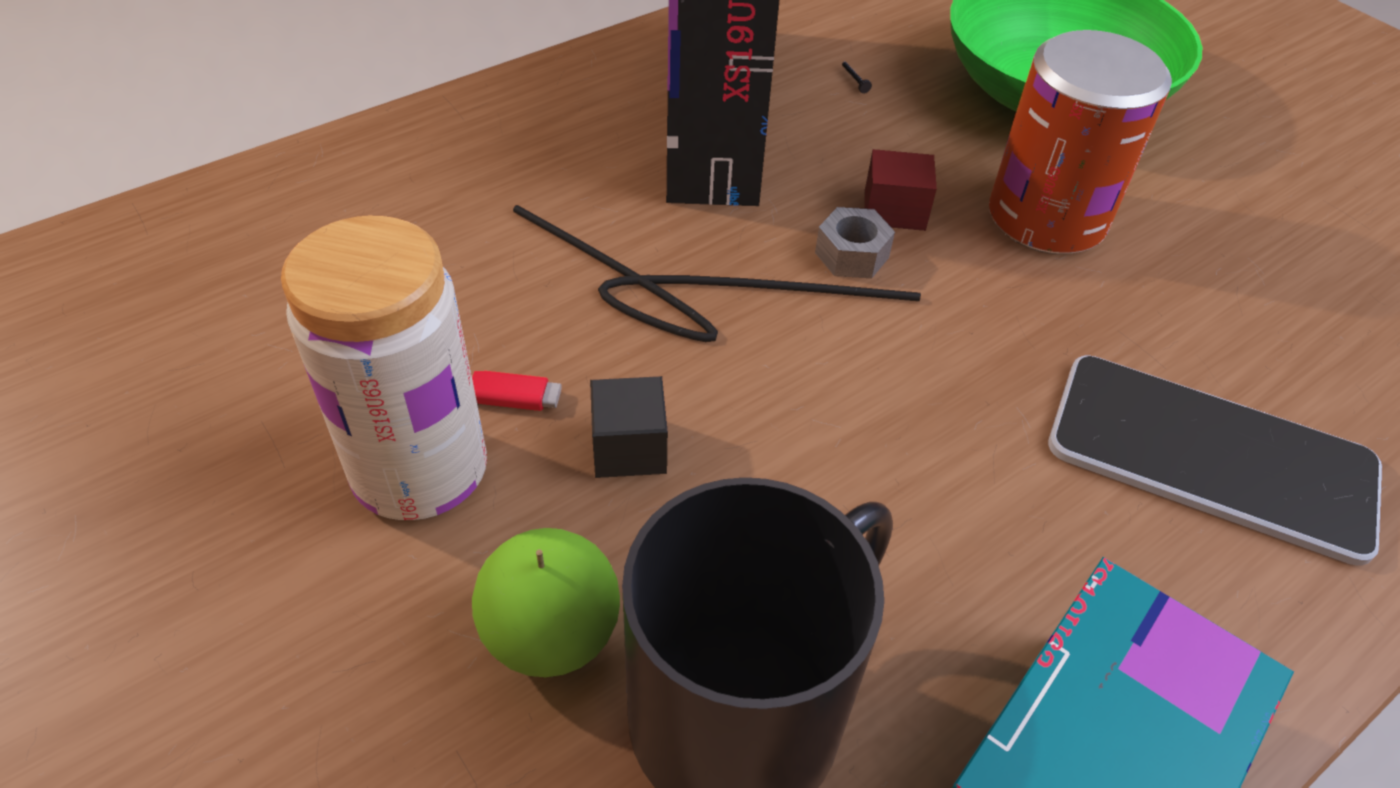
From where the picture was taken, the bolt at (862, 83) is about 0.73 meters away.
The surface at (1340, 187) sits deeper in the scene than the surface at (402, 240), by 0.27 meters.
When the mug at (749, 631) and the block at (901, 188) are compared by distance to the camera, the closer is the mug.
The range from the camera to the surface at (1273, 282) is 0.62 meters.
